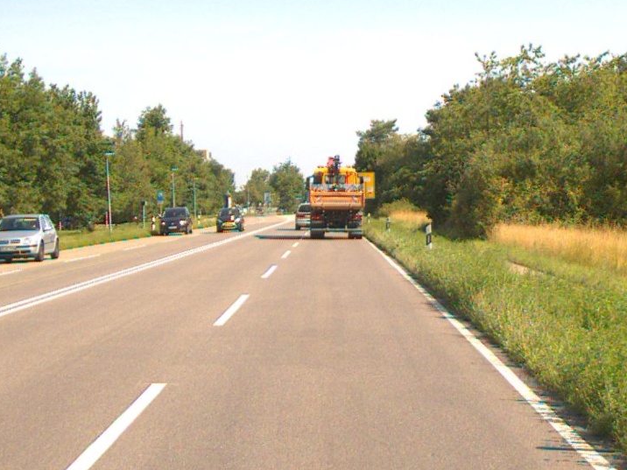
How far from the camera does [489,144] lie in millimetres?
68526

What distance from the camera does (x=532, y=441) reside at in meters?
9.31

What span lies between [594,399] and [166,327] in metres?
8.25

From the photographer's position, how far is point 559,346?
13244 mm

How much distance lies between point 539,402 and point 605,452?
2276mm

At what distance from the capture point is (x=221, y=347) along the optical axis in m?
15.3

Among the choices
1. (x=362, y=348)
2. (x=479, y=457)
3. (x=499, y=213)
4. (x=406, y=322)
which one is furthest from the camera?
(x=499, y=213)

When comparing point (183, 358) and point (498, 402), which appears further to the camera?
point (183, 358)

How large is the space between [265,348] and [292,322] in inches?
127

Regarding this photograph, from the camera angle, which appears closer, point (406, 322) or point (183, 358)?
point (183, 358)

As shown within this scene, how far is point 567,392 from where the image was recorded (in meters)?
11.3

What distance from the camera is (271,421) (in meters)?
10.2

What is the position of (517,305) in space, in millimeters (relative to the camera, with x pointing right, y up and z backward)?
(2396, -792, -16482)

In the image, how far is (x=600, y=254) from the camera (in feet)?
110

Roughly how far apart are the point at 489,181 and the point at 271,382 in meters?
46.8

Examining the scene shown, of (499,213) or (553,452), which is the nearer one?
(553,452)

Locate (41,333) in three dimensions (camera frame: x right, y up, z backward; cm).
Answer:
(-321, -111, -1685)

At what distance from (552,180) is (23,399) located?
1857 inches

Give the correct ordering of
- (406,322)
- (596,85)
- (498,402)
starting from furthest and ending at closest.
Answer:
(596,85) > (406,322) > (498,402)

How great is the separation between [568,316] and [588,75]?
64392 mm

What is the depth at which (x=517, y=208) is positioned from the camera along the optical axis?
5621 centimetres

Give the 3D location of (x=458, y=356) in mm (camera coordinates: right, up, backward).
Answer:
(1506, -1201, -14670)

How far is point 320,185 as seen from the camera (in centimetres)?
6931
